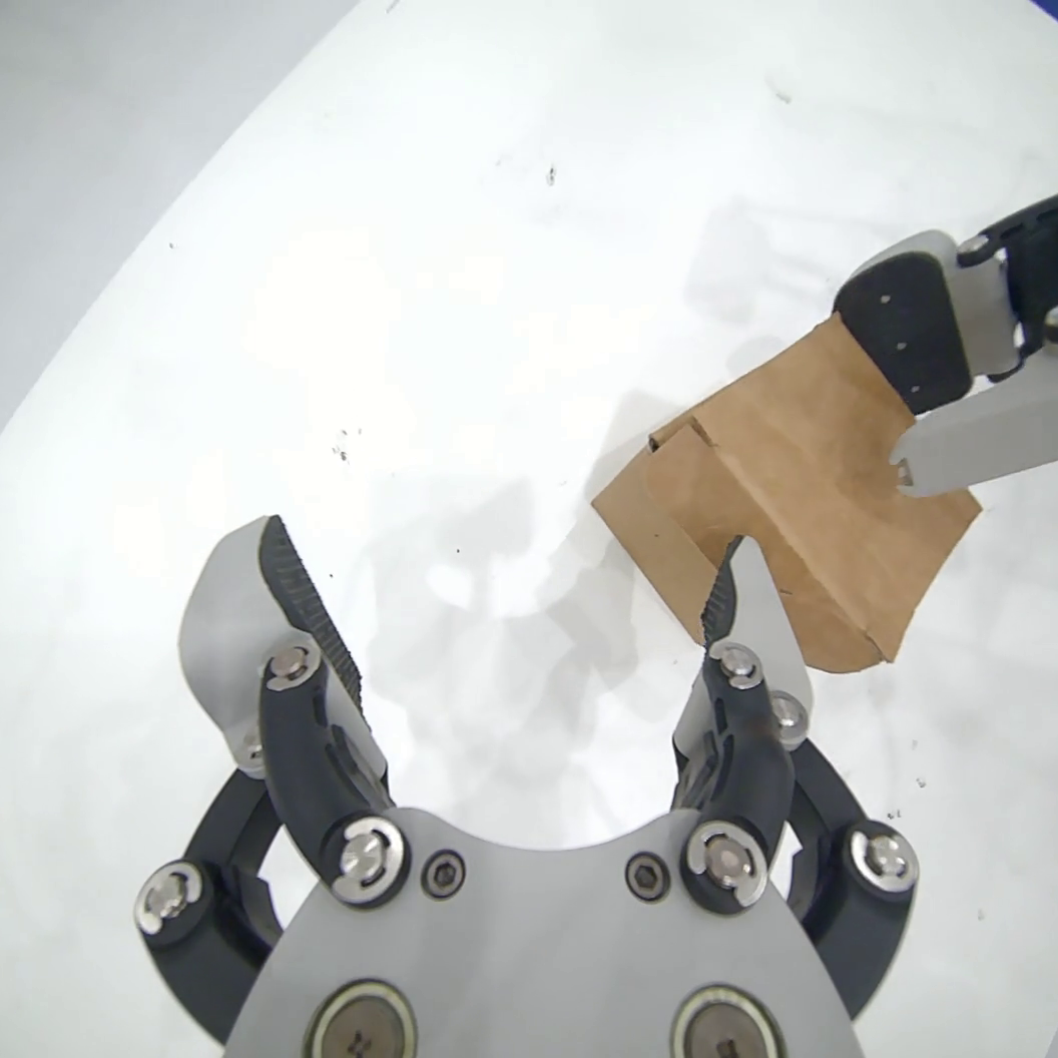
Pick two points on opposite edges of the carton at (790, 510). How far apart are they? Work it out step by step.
Physical size ~ 8.4 cm
Edges: (707, 398), (896, 654)
Size in pixels = sqrt((896 - 707)**2 + (654 - 398)**2) = 318 px
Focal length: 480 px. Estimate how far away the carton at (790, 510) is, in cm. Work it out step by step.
Depth = focal length * physical size / size in pixels = 480 * 8.4 / 318 = 12.7 cm
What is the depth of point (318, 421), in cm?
20.8
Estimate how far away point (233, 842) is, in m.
0.075
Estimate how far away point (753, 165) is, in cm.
25.7
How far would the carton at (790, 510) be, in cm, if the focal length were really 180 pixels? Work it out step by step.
Depth = focal length * physical size / size in pixels = 180 * 8.4 / 318 = 4.8 cm
